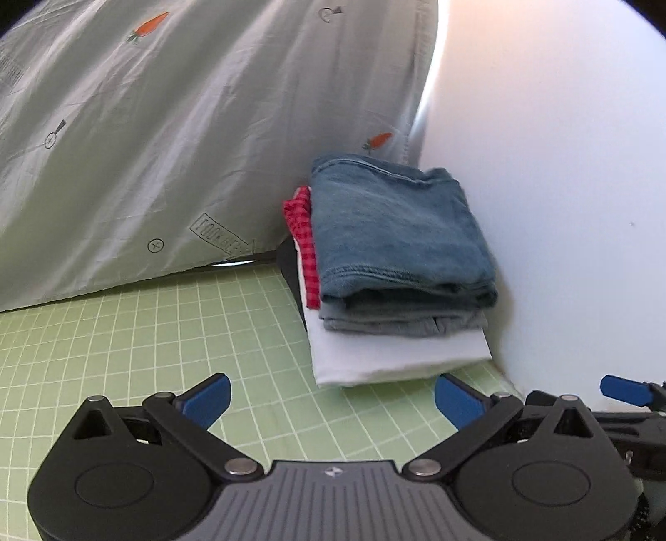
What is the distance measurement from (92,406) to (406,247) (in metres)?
0.292

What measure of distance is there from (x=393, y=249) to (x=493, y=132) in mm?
265

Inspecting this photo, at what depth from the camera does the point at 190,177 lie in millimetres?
409

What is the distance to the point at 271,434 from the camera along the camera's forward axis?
24.7 cm

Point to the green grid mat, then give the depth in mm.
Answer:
(146, 341), 308 mm

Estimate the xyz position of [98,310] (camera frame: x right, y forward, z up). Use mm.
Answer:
(-338, 357, -11)

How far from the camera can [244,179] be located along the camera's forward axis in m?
0.439

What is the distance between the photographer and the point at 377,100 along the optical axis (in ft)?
1.417

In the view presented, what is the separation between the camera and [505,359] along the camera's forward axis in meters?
0.395

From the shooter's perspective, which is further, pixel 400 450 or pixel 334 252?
pixel 334 252

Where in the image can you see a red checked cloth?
(302, 233)

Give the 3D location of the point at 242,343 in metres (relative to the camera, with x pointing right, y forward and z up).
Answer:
(-0.099, 0.333, -0.045)

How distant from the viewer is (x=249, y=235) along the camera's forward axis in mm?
505

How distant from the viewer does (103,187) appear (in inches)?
14.51

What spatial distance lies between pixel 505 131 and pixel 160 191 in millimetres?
518

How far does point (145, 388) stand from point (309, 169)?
0.392 meters

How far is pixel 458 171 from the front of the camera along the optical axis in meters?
0.432

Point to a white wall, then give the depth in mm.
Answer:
(562, 187), 280 mm

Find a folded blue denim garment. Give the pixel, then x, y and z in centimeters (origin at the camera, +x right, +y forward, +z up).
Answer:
(396, 233), at (6.6, 31.1, 7.1)

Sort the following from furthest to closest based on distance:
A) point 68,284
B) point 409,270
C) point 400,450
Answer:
point 68,284 > point 409,270 > point 400,450

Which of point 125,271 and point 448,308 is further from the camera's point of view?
point 125,271
